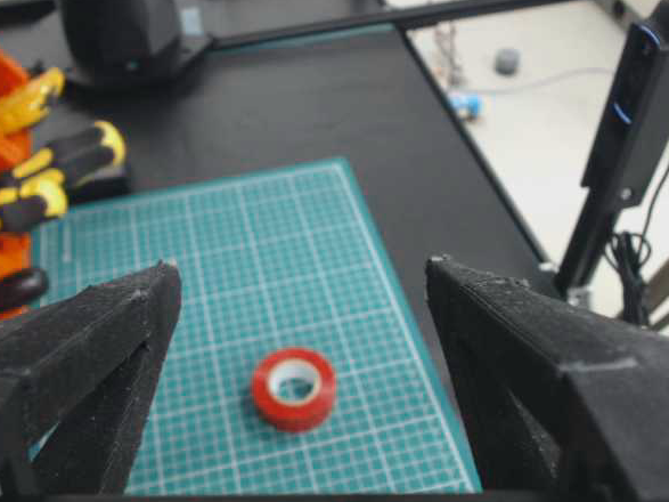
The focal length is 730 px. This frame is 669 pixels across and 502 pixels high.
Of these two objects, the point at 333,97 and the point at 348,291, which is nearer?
the point at 348,291

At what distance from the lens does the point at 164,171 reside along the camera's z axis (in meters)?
0.698

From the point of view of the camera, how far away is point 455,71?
2.136 m

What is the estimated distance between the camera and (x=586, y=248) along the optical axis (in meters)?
0.542

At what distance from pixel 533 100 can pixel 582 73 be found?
218 millimetres

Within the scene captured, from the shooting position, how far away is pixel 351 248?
62.9 cm

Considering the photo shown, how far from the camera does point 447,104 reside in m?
0.769

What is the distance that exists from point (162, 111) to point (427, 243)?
324 millimetres

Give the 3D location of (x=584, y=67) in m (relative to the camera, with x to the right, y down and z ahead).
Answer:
(0.744, -0.546, 2.170)

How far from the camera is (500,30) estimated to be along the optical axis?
230.4 cm

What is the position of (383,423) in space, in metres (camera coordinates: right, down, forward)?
(0.035, 0.123, 0.516)

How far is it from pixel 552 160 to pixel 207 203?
4.651 ft

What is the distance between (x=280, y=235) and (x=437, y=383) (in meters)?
0.196

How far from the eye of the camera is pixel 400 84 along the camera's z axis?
2.592ft

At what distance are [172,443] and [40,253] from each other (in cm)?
22.9

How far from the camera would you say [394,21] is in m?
0.863

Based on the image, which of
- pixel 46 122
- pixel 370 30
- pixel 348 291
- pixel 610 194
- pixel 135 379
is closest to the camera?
pixel 135 379

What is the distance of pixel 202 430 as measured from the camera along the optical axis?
513 mm

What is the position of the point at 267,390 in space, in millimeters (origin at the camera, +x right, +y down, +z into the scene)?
(-48, 99, 515)

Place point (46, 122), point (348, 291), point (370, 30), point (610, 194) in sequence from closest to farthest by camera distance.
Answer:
point (610, 194) → point (348, 291) → point (46, 122) → point (370, 30)

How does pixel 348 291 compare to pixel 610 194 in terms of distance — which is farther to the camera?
pixel 348 291

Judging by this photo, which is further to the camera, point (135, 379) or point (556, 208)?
point (556, 208)

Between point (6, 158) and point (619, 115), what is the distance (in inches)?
15.43
